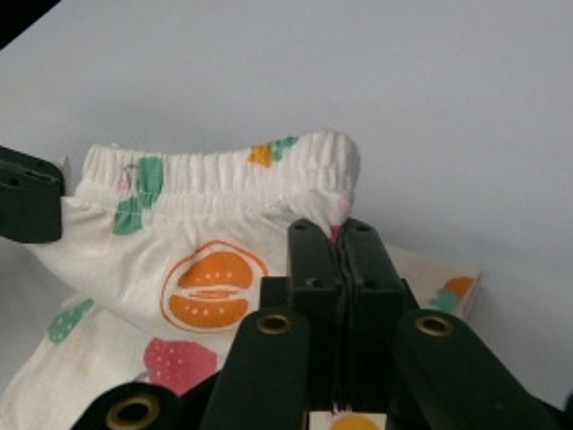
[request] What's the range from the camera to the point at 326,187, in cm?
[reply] Approx. 10.6 cm.
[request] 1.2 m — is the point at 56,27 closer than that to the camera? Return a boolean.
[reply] True
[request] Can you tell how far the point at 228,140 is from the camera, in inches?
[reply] Approx. 9.7 in.
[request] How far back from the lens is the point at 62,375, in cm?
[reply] Approx. 18.2 cm.
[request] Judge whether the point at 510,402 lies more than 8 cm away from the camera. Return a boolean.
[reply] False
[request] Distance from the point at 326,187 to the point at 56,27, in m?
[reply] Approx. 0.494 m.
